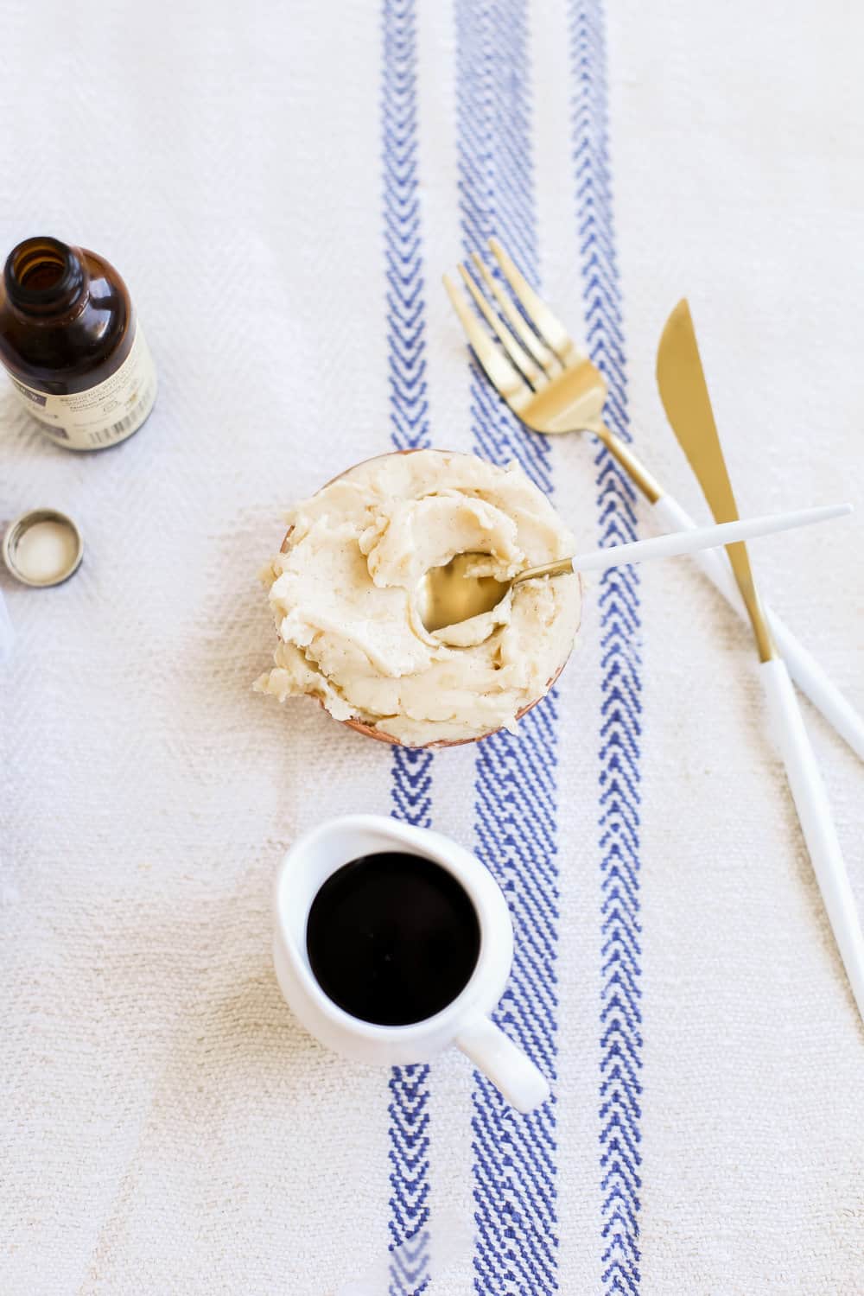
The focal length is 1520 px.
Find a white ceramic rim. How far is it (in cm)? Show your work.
Pixel: (475, 892)
Edges: (276, 879), (509, 967)
Apparent size = √((509 − 276)² + (967 − 879)²) = 249 px
Real size ≈ 6.6 cm
Depth = focal length × real size ÷ apparent size = 1520 × 6.6 ÷ 249 = 40.3 cm
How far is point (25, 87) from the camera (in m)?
0.49
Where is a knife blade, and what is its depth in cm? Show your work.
Pixel: (703, 448)
Edges: (672, 311), (768, 658)
Apparent size = √((768 − 672)² + (658 − 311)²) = 360 px
Real size ≈ 11.4 cm
Depth = focal length × real size ÷ apparent size = 1520 × 11.4 ÷ 360 = 48.1 cm
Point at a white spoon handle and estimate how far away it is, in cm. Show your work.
Pixel: (702, 538)
Edges: (573, 564), (850, 507)
Apparent size = √((850 − 573)² + (564 − 507)²) = 283 px
Real size ≈ 7.4 cm
Depth = focal length × real size ÷ apparent size = 1520 × 7.4 ÷ 283 = 39.7 cm
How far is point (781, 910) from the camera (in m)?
0.48
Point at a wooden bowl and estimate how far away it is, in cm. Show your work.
Pixel: (378, 733)
Edges: (350, 468), (464, 746)
Apparent size = √((464 − 350)² + (746 − 468)²) = 300 px
Real size ≈ 8.7 cm
Depth = focal length × real size ÷ apparent size = 1520 × 8.7 ÷ 300 = 44.1 cm
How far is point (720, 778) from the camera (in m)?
0.48
